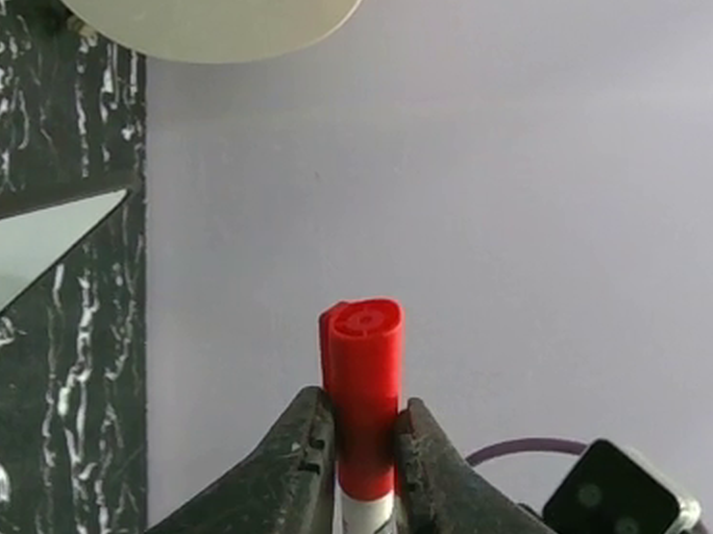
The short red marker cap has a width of 11 mm.
